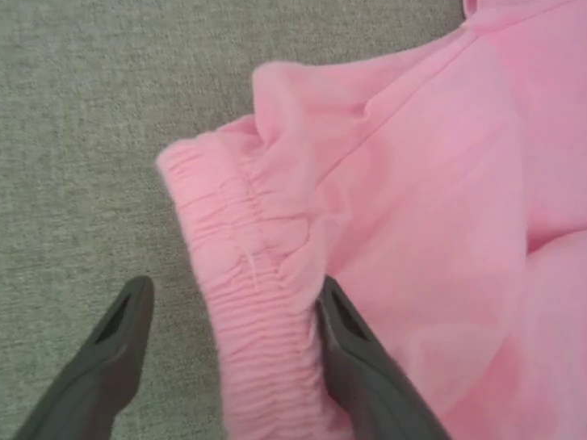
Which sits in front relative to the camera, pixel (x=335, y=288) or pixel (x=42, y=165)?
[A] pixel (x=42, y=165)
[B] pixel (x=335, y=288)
[B] pixel (x=335, y=288)
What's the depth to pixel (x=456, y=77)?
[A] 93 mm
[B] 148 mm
[B] 148 mm
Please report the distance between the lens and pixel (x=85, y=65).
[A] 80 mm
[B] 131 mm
[B] 131 mm
